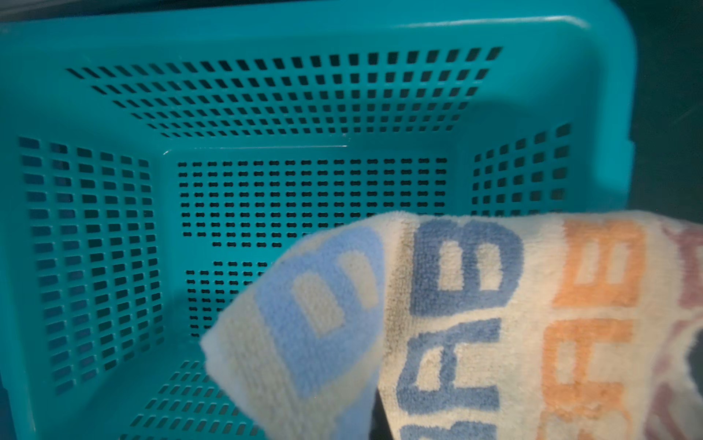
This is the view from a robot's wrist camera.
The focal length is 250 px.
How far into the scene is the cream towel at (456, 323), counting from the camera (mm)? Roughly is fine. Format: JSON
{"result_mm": 105}

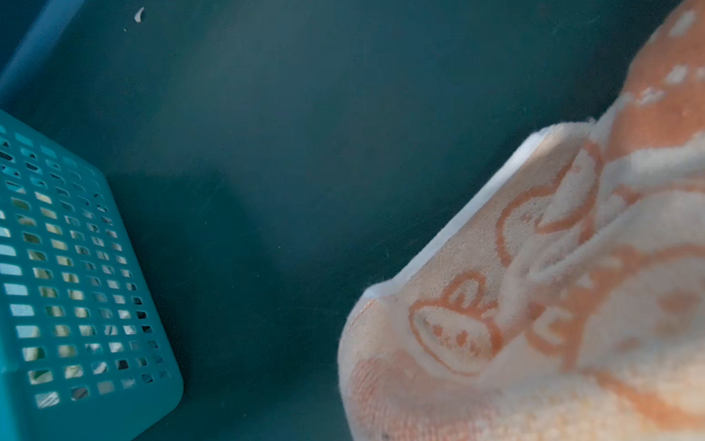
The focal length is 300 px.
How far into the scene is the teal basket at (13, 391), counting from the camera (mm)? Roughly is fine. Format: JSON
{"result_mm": 121}

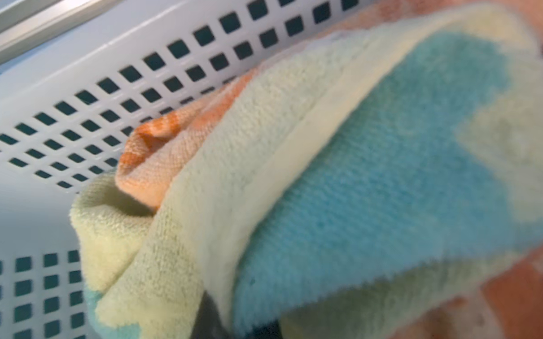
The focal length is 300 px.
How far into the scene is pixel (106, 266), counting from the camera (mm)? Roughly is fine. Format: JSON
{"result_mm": 111}

